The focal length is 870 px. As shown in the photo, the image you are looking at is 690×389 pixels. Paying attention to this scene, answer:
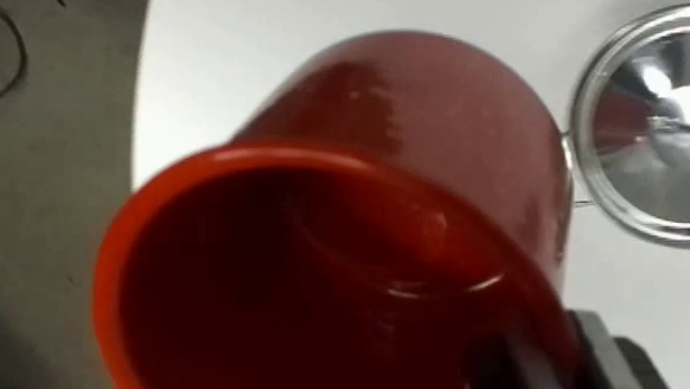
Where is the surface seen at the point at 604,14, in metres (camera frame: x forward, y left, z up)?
(0.432, -0.128, 0.088)

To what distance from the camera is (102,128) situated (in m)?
1.371

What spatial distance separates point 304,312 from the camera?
0.221 m

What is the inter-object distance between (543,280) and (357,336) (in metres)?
0.091

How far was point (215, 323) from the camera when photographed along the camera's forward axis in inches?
7.71

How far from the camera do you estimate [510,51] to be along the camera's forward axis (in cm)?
44.7

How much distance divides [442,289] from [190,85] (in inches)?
11.56

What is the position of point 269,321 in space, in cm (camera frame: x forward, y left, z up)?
(21.1, 1.8, -3.1)

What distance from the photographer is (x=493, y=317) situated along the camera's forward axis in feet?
0.747

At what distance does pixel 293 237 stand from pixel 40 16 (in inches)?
48.94

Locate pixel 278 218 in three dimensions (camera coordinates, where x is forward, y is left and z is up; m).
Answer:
(0.228, 0.017, -0.007)

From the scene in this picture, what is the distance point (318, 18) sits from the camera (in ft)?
1.533

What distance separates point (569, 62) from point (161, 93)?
0.222 m

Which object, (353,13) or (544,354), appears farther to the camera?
(353,13)

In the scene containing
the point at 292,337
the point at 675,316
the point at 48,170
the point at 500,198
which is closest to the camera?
the point at 500,198

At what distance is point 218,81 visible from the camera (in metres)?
0.487

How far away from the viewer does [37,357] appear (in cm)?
148.5

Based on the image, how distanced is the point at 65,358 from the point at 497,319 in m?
1.369

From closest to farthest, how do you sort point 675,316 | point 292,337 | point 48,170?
1. point 292,337
2. point 675,316
3. point 48,170

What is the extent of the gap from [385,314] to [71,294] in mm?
1301

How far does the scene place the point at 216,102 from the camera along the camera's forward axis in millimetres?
490

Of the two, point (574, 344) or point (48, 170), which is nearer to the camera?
point (574, 344)

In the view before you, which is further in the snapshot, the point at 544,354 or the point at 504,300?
the point at 504,300
